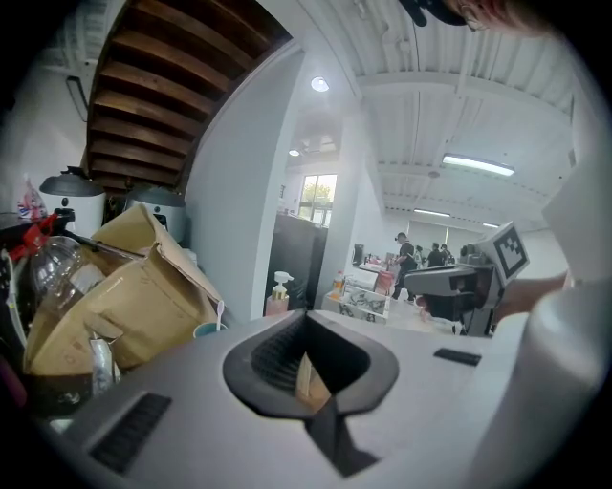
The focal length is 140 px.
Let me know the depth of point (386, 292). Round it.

Looking through the camera, point (386, 292) is about 314 cm away.

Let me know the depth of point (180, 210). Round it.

Looking through the camera, point (180, 210) is about 97 cm away.

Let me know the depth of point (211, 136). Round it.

Looking through the camera, point (211, 136) is about 129 cm away.

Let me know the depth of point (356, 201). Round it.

Looking through the camera, point (356, 201) is about 131 cm away.

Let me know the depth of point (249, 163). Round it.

Looking through the camera, point (249, 163) is about 80 cm away.

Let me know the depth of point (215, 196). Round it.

Looking through the camera, point (215, 196) is about 103 cm away.

